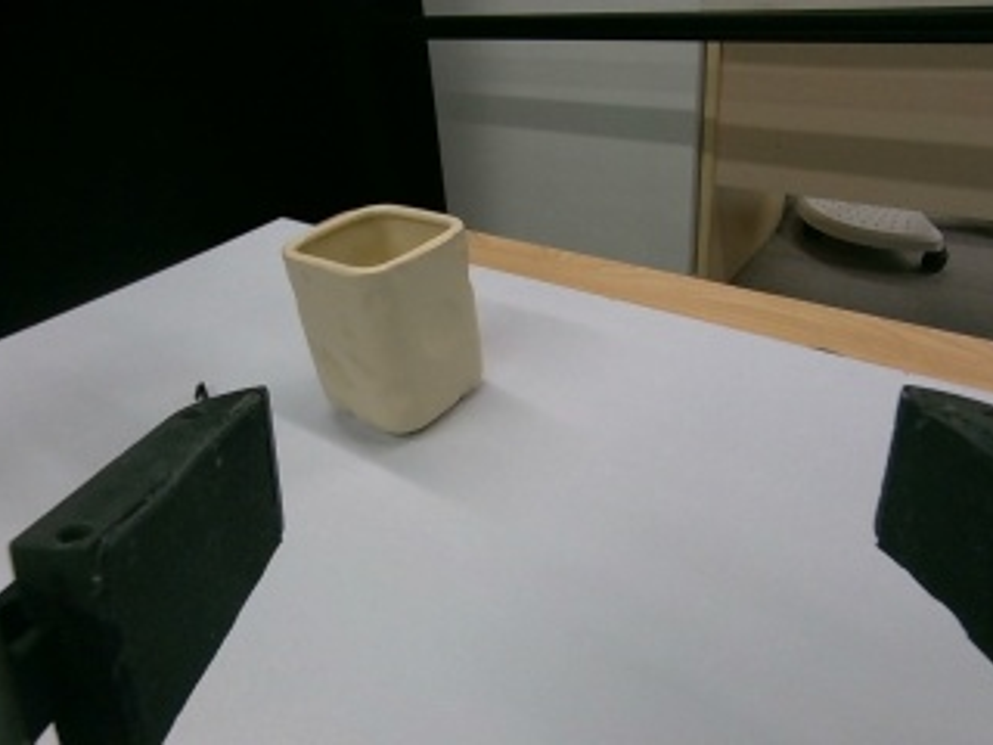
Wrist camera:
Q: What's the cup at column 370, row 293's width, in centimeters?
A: about 9.5 centimeters
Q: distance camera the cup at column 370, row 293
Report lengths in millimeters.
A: about 330 millimeters
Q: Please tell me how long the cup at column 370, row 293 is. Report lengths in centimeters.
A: about 13.5 centimeters
